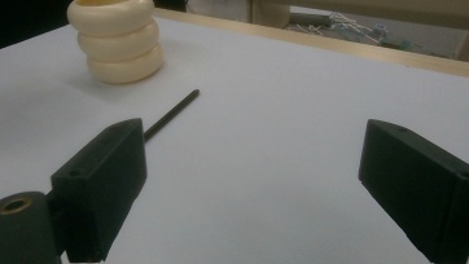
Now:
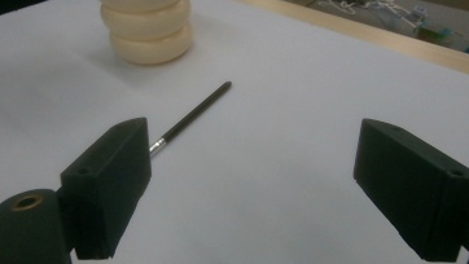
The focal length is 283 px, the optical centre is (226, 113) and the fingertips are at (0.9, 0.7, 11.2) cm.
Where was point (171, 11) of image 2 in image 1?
[141, 33]
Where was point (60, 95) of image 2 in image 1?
[42, 115]
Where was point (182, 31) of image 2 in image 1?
[152, 51]
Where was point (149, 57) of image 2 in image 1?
[124, 76]
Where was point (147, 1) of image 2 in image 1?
[118, 26]
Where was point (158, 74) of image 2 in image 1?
[133, 90]
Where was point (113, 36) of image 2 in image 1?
[90, 61]
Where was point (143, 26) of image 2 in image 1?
[116, 48]
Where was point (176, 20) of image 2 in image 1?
[146, 41]
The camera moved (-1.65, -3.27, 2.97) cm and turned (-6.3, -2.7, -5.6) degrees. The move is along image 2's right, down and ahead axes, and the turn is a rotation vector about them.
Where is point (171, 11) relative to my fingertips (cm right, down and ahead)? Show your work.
Match in image 1: (141, 33)
Lens distortion: small
With the camera's turn undone = (141, 33) rotated by (6.3, 2.7, 5.6) degrees = (162, -8)
Parallax in y = -8 − 11 = -19 px
Pixels from centre = -8 − 113 = -121 px
Depth = (focal length × move down − pixels from centre × move ahead) / parallax = (283 × (-3.27) − (-121) × 2.97) / (-19) = (-925.41 − (-359.37)) / (-19) = -566.04 / (-19) = 29.8 cm
Right of the camera ≈ -5.8 cm
Down from the camera ≈ -10.9 cm
From the fingertips = (right, down, depth) − fingertips = (-5.8, -10.9, 29.8) − (0.9, 0.7, 11.2) = (-6.7, -11.6, 18.6) cm
If I closed now, would that point be between the fingertips? no
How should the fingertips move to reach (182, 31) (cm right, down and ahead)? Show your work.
Match in image 1: (152, 51)
Lens distortion: small
With the camera's turn undone = (152, 51) rotated by (6.3, 2.7, 5.6) degrees = (172, 12)
Parallax in y = 12 − 31 = -19 px
Pixels from centre = 12 − 113 = -101 px
Depth = (focal length × move down − pixels from centre × move ahead) / parallax = (283 × (-3.27) − (-101) × 2.97) / (-19) = (-925.41 − (-299.97)) / (-19) = -625.44 / (-19) = 32.9 cm
Right of the camera = (x − centre x) × depth / focal length = (182 − 226) × 32.9 / 283 = -5.1 cm
Down from the camera = (y − centre y) × depth / focal length = (31 − 113) × 32.9 / 283 = -9.5 cm
From the fingertips = (right, down, depth) − fingertips = (-5.1, -9.5, 32.9) − (0.9, 0.7, 11.2) = (-6.0, -10.2, 21.7) cm
If I closed now, would that point be between the fingertips? no
